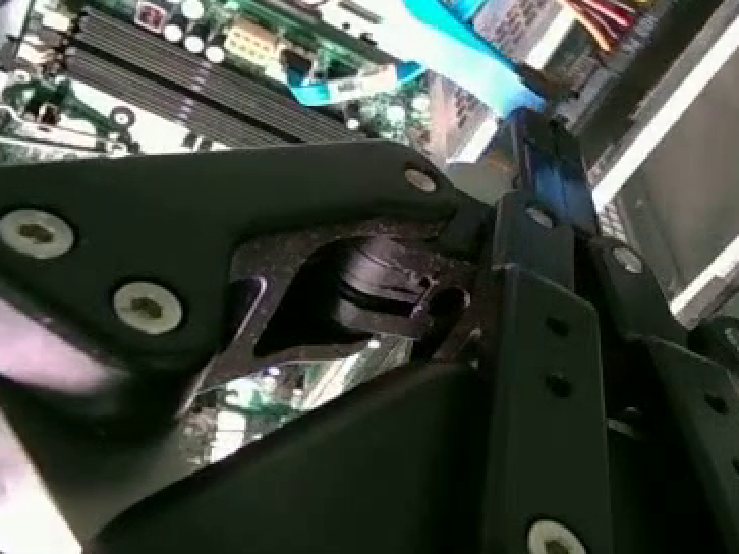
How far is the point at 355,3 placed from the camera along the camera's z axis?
1.132 ft

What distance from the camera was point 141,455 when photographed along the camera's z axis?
0.076m

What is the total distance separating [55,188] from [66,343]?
20mm

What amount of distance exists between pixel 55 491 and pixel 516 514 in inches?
1.48

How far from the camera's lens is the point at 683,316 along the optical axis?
9.53 inches

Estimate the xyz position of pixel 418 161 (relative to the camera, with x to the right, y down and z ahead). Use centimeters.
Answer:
(0.7, -1.7, 11.9)

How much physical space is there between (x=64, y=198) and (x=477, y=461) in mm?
47

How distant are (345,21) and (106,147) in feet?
0.418

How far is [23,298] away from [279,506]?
27 millimetres

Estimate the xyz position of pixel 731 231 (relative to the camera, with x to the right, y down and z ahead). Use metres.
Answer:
(0.123, -0.015, 0.261)

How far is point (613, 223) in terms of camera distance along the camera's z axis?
309mm

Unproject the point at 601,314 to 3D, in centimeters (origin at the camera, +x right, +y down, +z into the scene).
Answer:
(3.4, 0.5, 11.4)

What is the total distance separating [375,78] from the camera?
0.301 meters

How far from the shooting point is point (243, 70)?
357 mm

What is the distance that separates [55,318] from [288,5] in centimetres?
30.1

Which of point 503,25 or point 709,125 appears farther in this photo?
point 709,125

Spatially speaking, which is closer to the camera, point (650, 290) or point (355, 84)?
point (650, 290)

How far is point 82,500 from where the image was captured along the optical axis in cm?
7.1

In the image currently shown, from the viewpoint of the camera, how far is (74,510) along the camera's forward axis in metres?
0.070

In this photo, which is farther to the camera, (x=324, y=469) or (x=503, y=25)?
(x=503, y=25)

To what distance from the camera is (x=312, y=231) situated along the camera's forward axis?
100 millimetres

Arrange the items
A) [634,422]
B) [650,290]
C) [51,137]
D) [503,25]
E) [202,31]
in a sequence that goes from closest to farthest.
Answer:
1. [634,422]
2. [650,290]
3. [503,25]
4. [202,31]
5. [51,137]

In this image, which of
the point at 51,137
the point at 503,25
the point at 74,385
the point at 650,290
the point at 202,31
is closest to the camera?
the point at 74,385
